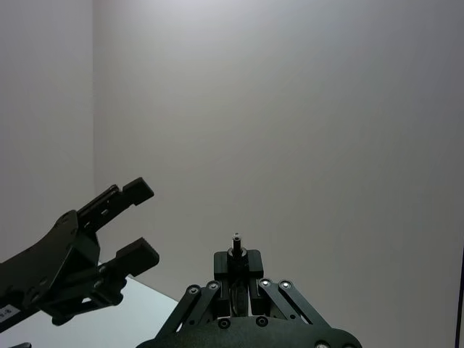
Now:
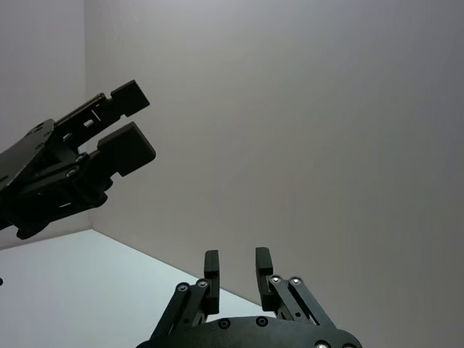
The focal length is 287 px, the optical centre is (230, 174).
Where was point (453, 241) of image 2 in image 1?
[432, 286]
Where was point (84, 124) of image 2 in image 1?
[101, 213]
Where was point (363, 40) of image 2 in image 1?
[344, 101]
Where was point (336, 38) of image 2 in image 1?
[320, 98]
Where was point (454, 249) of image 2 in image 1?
[434, 294]
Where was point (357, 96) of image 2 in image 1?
[341, 150]
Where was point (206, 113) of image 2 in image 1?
[206, 157]
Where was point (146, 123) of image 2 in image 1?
[150, 164]
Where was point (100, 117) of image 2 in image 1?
[114, 206]
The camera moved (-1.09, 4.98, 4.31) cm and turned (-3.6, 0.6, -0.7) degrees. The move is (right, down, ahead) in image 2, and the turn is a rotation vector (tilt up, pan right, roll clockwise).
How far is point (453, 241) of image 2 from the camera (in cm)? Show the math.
Same point in image 1: (432, 286)
Lens distortion: small
Without the rotation = (432, 286) rotated by (3.6, -0.6, 0.7) degrees = (422, 267)
Shift in x = 422 − 453 = -31 px
Pixels from centre = 422 − 230 = 192 px
Depth = (focal length × move right − pixels from centre × move ahead) ÷ shift = (287 × (-1.09) − 192 × 4.31) ÷ (-31) = (-312.83 − 827.52) ÷ (-31) = -1140.35 ÷ (-31) = 36.8 cm
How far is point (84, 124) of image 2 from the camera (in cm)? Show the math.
Same point in image 1: (101, 213)
Lens distortion: small
Without the rotation = (101, 213) rotated by (3.6, -0.6, 0.7) degrees = (98, 193)
Shift in y = 193 − 124 = 69 px
Pixels from centre = 193 − 174 = 19 px
Depth = (focal length × move down − pixels from centre × move ahead) ÷ shift = (287 × 4.98 − 19 × 4.31) ÷ 69 = (1429.26 − 81.89) ÷ 69 = 1347.37 ÷ 69 = 19.5 cm
